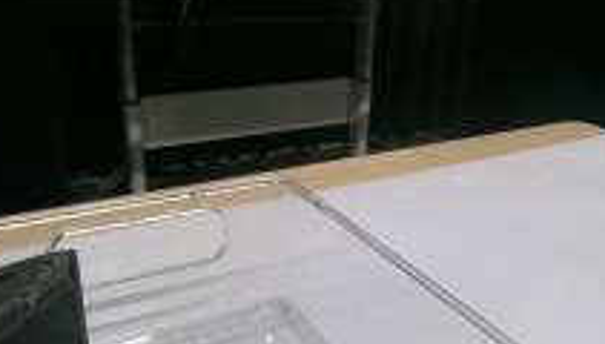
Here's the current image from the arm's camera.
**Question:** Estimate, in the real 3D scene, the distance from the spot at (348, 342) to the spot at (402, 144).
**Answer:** Approximately 233 centimeters.

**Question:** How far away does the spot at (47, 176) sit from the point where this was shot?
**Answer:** That's 144 centimeters.

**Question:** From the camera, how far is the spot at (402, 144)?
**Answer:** Looks like 261 centimeters.

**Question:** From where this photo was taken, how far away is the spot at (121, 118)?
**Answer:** Its depth is about 176 centimeters.

